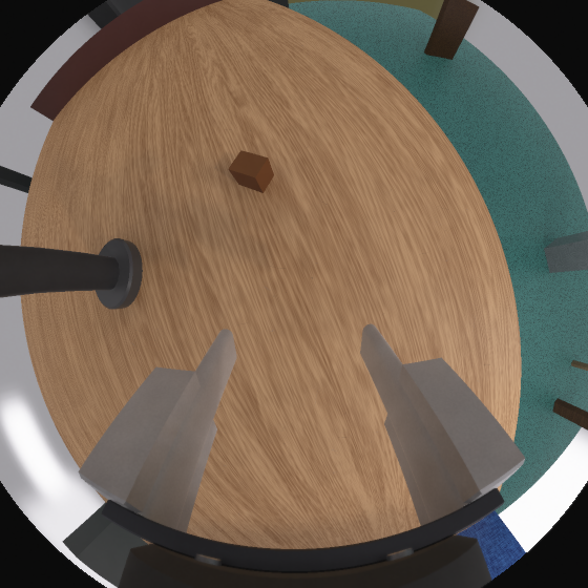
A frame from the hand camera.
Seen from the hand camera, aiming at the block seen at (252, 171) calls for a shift up.
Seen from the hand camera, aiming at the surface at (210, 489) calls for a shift down.
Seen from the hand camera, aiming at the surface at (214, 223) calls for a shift up.
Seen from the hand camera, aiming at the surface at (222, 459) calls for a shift down.
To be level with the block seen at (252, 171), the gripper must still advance 9.3 centimeters.
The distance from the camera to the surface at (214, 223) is 20.7 centimeters.
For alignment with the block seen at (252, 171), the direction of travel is left.
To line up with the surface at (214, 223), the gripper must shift left.
